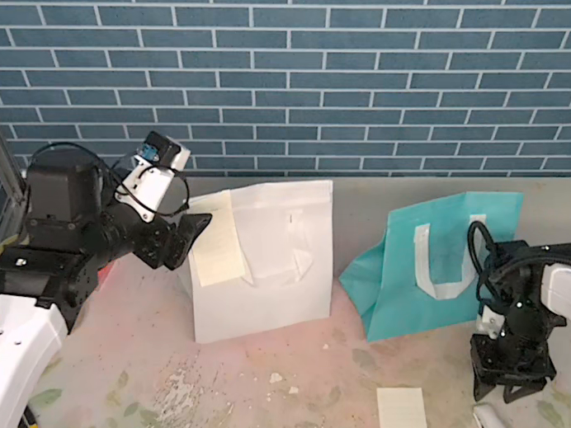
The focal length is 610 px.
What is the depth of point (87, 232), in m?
0.619
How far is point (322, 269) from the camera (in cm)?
96.6
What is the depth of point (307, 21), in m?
0.987
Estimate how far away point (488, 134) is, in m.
1.187
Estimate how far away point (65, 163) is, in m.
0.570
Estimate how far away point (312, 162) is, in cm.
124.2
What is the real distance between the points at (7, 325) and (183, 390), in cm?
49.0
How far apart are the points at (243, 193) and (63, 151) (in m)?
0.324
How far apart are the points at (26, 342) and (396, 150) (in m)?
0.883
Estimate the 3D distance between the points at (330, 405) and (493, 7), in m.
0.687
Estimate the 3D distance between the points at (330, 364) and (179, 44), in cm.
59.0
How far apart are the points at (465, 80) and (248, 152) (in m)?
0.429
